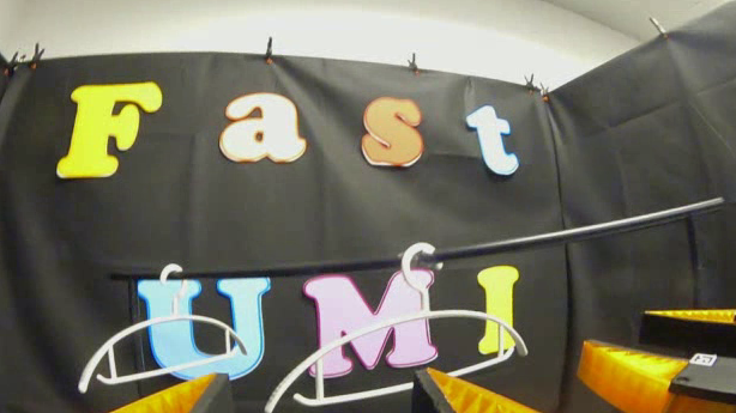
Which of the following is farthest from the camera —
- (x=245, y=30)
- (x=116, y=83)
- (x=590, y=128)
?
(x=245, y=30)

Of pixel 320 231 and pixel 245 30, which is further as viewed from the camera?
pixel 245 30

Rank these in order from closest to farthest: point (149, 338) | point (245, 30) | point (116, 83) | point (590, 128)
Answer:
point (149, 338), point (116, 83), point (590, 128), point (245, 30)

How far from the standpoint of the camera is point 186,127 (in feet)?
3.135

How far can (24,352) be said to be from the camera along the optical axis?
0.612 m

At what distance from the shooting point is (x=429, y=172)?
1.116m

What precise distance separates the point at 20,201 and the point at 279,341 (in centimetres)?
83.3

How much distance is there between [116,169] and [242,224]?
38.9cm

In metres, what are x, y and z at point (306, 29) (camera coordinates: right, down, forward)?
(-0.278, -0.979, 1.662)

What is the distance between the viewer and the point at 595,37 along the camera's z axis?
2.278 meters

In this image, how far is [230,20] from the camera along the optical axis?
1.587m

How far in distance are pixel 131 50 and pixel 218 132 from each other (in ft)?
1.702

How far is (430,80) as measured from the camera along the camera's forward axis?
127.7 centimetres

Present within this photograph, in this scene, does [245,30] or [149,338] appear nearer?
[149,338]

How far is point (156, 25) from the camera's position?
1.475m

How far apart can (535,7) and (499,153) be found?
1.886m

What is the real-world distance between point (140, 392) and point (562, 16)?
10.876 ft

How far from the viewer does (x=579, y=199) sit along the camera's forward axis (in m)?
1.165

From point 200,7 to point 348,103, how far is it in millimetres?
1206

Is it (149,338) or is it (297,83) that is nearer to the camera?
(149,338)

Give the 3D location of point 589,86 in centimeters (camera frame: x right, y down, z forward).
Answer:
(81.9, -47.9, 116.8)

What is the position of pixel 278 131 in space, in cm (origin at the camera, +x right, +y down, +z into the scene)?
(-24.8, -24.1, 103.5)

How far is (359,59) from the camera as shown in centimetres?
127.9
